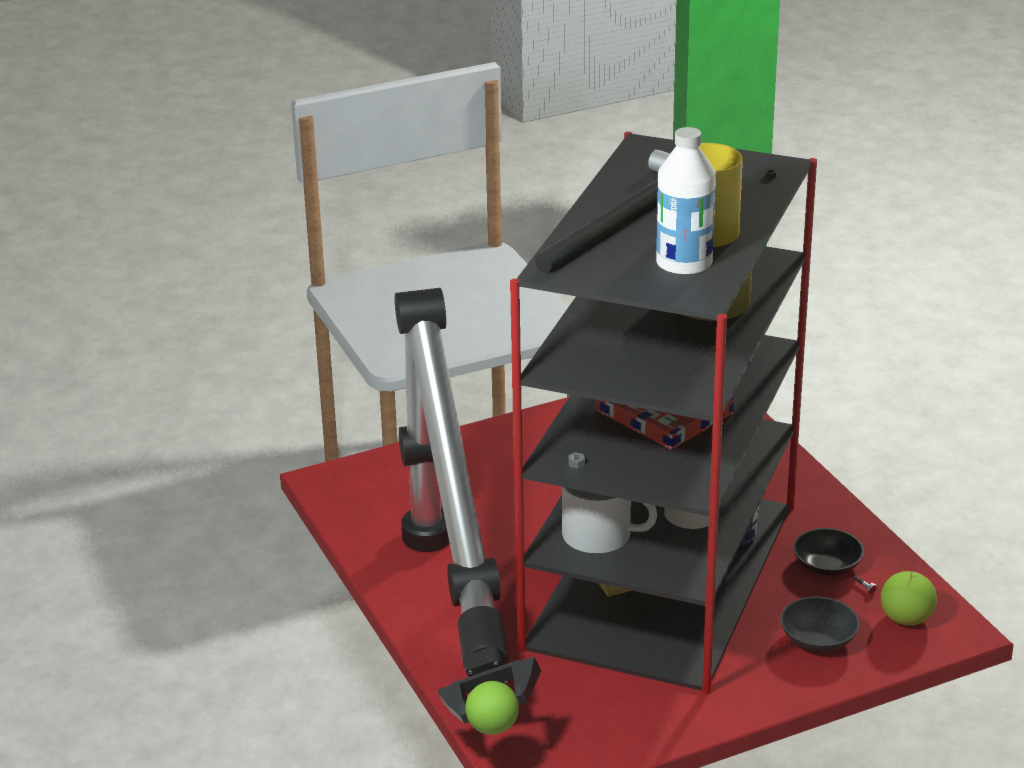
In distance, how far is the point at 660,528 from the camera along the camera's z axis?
2.721 metres

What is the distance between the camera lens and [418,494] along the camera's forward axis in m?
2.892

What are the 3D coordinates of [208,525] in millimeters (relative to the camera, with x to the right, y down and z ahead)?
(-615, 287, 4201)

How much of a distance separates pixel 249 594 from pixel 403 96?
1.003m

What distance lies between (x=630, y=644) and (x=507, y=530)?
31.4 cm

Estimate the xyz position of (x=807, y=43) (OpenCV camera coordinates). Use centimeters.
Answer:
(89.1, -102.6, 625.3)

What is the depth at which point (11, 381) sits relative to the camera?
4.686m

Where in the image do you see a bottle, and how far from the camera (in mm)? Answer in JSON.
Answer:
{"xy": [685, 206], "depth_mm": 2406}

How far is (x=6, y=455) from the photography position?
4431 mm

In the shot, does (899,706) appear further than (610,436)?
Yes

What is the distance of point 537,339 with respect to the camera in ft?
12.806

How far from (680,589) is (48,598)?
5.867 feet

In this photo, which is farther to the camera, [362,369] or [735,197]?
[362,369]

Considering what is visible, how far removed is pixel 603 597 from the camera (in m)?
2.822

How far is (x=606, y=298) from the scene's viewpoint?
2.412 m

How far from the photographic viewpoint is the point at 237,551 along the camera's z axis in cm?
412.4

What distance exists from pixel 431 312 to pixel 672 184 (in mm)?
436

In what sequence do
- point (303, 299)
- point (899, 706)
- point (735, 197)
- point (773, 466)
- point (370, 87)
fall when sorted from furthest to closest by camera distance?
point (303, 299) > point (370, 87) > point (899, 706) > point (773, 466) > point (735, 197)
